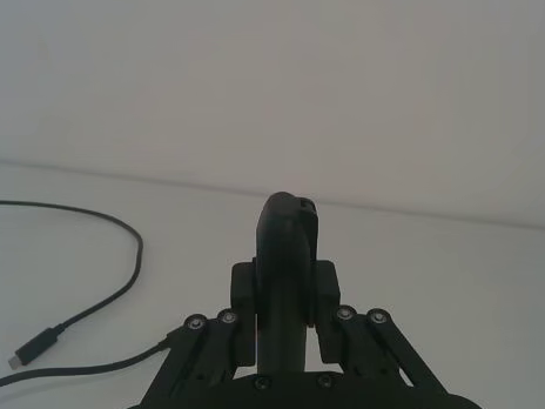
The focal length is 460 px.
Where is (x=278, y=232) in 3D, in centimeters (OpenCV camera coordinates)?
(0.2, 0.9, 15.6)

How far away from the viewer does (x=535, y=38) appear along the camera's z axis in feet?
1.392

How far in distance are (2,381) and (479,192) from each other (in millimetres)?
474

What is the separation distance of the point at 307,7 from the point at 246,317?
1.260 feet

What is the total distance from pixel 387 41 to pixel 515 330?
0.286 meters

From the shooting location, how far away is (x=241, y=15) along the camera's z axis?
0.474m

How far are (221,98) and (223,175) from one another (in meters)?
0.099

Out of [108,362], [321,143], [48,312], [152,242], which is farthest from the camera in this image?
[321,143]

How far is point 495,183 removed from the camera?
503 mm

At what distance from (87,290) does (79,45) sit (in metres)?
0.310

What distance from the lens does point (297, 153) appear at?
1.773ft

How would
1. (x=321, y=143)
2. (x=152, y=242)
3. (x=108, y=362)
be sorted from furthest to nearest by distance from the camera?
(x=321, y=143), (x=152, y=242), (x=108, y=362)

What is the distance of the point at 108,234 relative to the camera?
1.508 feet

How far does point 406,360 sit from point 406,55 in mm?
392

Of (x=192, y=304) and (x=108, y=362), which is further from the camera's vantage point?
(x=192, y=304)

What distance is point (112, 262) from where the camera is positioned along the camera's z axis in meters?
0.417

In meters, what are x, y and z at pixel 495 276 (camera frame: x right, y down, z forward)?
(0.194, 0.063, 0.406)

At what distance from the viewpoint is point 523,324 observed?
35.5 cm

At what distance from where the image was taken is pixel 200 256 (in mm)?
424

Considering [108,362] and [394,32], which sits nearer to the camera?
[108,362]

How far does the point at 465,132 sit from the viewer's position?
1.587ft

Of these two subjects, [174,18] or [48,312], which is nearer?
[48,312]

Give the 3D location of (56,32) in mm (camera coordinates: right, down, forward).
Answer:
(-255, -204, 532)
